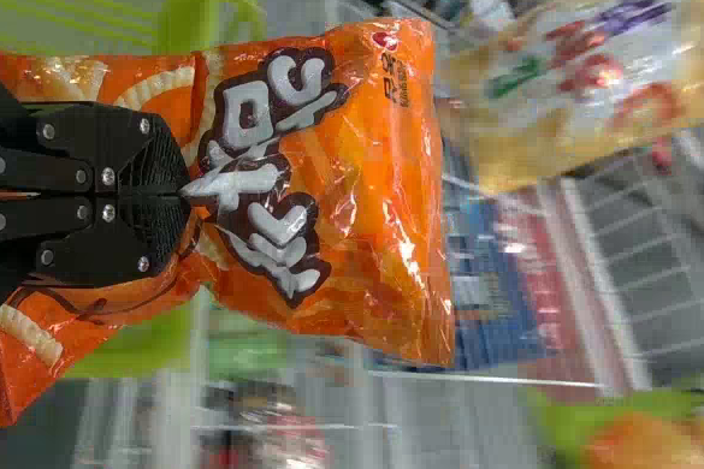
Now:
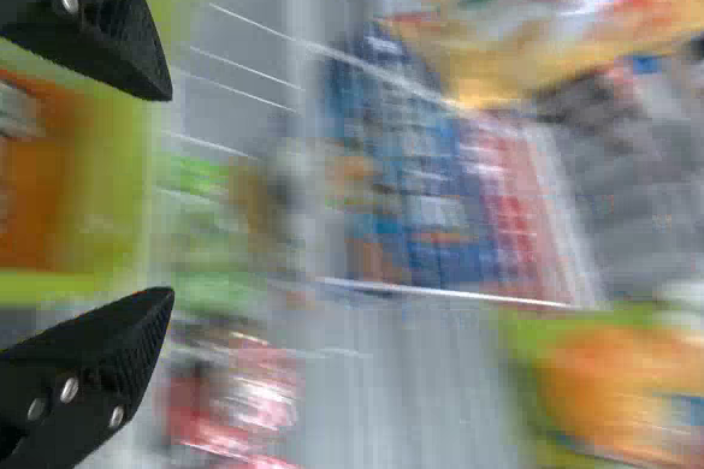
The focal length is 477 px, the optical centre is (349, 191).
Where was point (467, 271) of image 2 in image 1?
[507, 349]
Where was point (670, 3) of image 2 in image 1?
[686, 94]
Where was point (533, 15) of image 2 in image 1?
[554, 106]
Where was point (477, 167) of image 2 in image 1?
[510, 246]
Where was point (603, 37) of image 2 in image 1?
[624, 127]
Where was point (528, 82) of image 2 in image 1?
[552, 167]
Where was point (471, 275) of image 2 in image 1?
[510, 354]
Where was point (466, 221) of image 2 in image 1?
[505, 300]
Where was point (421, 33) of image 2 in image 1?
[452, 120]
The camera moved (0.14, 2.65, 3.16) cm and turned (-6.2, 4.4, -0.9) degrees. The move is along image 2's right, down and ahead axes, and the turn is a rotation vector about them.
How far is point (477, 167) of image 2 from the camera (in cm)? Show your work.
In image 1: (510, 246)
Lens distortion: small
Corrected for the turn = (510, 246) rotated by (6.2, -4.4, 0.9) degrees = (469, 196)
Disparity in y = 196 - 167 = 29 px
Pixels from centre = 196 - 191 = 5 px
Depth = (focal length * move down - pixels from centre * move ahead) / disparity = (477 * 2.65 - 5 * 3.16) / 29 = (1264.05 - 15.8) / 29 = 1248.25 / 29 = 43.0 cm
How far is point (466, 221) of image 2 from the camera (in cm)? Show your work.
In image 1: (505, 300)
Lens distortion: small
Corrected for the turn = (505, 300) rotated by (6.2, -4.4, 0.9) degrees = (462, 247)
Disparity in y = 247 - 221 = 26 px
Pixels from centre = 247 - 191 = 56 px
Depth = (focal length * move down - pixels from centre * move ahead) / disparity = (477 * 2.65 - 56 * 3.16) / 26 = (1264.05 - 176.96) / 26 = 1087.09 / 26 = 41.8 cm
